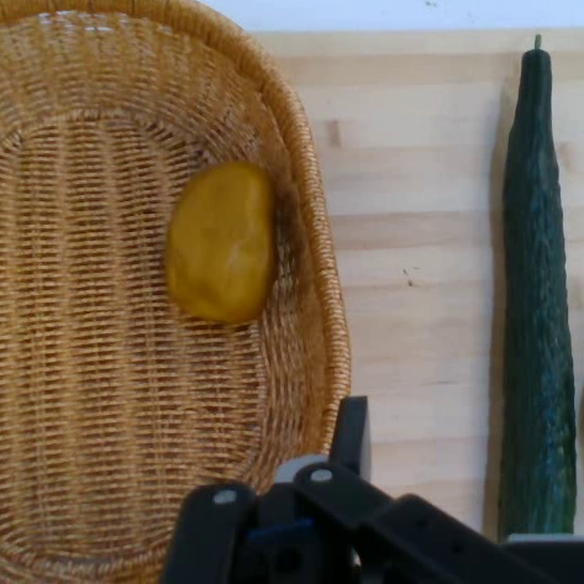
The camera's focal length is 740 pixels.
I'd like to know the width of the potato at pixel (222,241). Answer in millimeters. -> 57
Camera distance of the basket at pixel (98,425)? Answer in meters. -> 0.409
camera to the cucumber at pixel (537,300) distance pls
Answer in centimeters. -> 43.0
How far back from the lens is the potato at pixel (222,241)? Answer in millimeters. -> 392
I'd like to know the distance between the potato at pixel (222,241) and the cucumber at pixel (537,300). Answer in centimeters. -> 17.9
